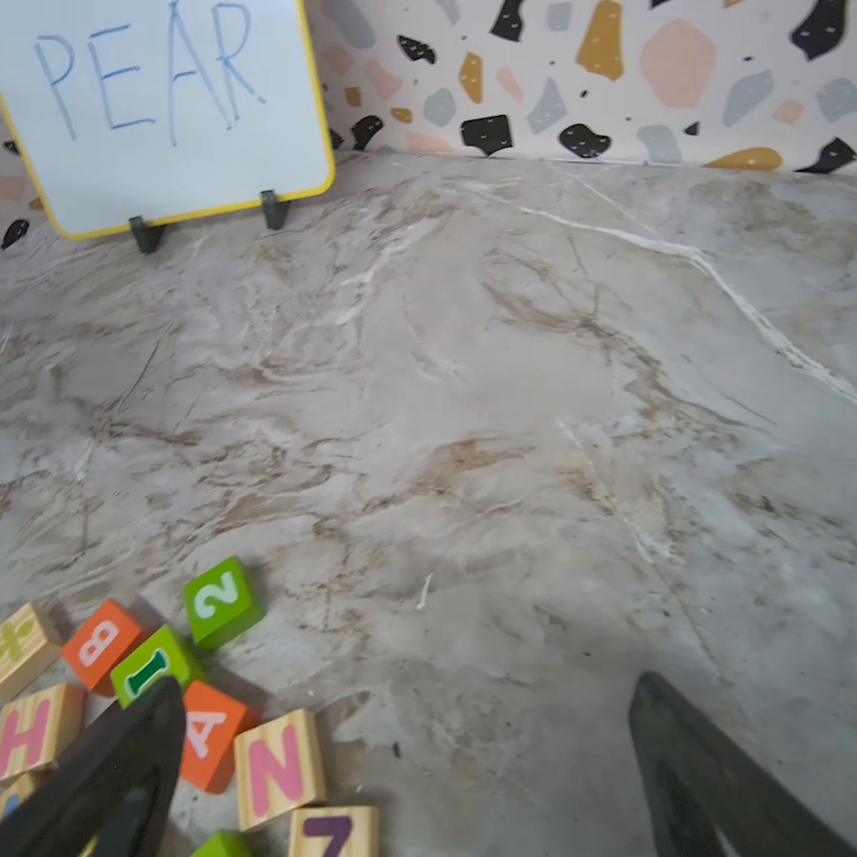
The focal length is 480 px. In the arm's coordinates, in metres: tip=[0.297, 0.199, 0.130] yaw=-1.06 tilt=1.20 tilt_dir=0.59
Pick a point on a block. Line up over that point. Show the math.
Block: pixel (278, 763)
Where the gripper would land: (466, 789)
Gap right in the picture ≈ -0.070 m
Gap up in the picture ≈ 0.007 m
Picture right, in the arm's axes = (cos(yaw), sin(yaw)) = (cos(-1.06), sin(-1.06)) = (0.489, -0.872)
Picture up, in the arm's axes = (-sin(yaw), cos(yaw)) = (0.872, 0.489)
Move = gap right * picture right + gap up * picture up = -0.070 * (0.489, -0.872) + 0.007 * (0.872, 0.489) = (-0.028, 0.064) m
New position = tip + move = (0.297, 0.199) + (-0.028, 0.064) = (0.269, 0.263) m
Distance to move = sqrt((-0.028)^2 + 0.064^2) = 0.070 m
Lined up before moving (within 0.02 m)? 0.070 >= 0.02, so no
